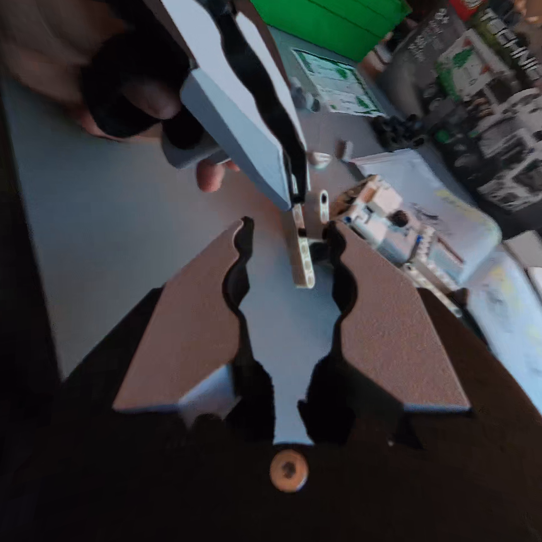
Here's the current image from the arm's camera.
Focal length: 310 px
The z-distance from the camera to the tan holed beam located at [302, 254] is 145 millimeters.
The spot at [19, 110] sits 202 millimeters from the camera.
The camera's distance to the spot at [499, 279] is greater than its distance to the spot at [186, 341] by 297 millimeters.
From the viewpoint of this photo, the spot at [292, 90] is 350 millimeters away.
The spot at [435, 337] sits 75 millimeters from the camera.
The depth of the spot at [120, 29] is 138 millimeters.
